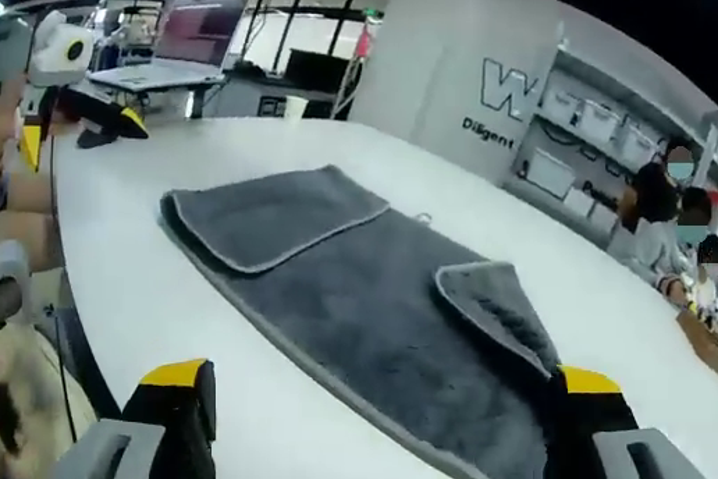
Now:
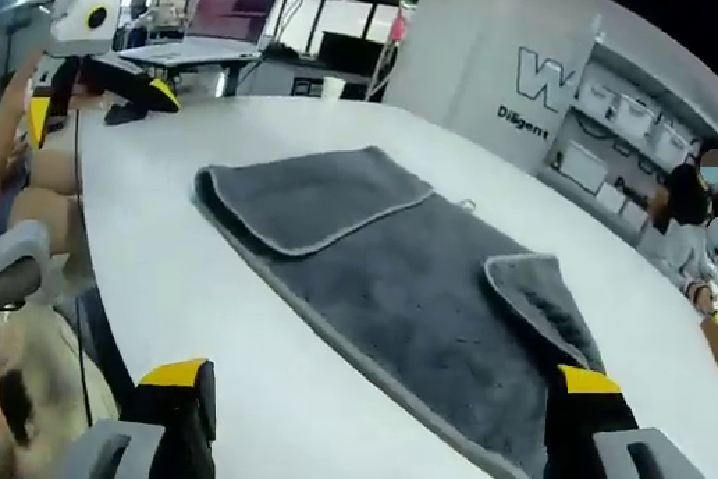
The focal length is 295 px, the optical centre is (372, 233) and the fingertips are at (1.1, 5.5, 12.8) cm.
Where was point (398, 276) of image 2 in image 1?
[351, 288]
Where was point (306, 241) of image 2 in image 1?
[262, 259]
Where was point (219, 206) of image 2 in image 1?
[182, 228]
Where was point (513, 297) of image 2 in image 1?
[465, 305]
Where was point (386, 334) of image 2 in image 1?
[337, 343]
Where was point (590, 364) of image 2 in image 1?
[546, 364]
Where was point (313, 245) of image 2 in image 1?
[269, 262]
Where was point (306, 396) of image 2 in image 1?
[264, 400]
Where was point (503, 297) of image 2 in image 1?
[453, 305]
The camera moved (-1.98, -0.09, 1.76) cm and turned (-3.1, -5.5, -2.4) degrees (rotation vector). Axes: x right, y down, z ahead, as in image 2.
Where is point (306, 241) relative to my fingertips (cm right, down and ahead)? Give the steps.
In image 1: (262, 259)
Lens distortion: too large to triangulate
Estimated depth ~ 25.7 cm
Right of the camera = (x - centre x) * depth / focal length = (306 - 372) * 25.7 / 295 = -5.7 cm
Down from the camera = (y - centre y) * depth / focal length = (241 - 233) * 25.7 / 295 = 0.7 cm
From the fingertips = (right, down, depth) - fingertips = (-5.7, 0.7, 25.7) - (1.1, 5.5, 12.8) = (-6.8, -4.8, 12.9) cm
Between the fingers? no
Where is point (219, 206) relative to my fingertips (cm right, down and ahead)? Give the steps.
In image 1: (182, 228)
Lens distortion: too large to triangulate
Estimated depth ~ 26.4 cm
Right of the camera ~ -15.2 cm
Down from the camera ~ -2.7 cm
From the fingertips = (right, down, depth) - fingertips = (-15.2, -2.7, 26.4) - (1.1, 5.5, 12.8) = (-16.3, -8.2, 13.6) cm
Between the fingers? no
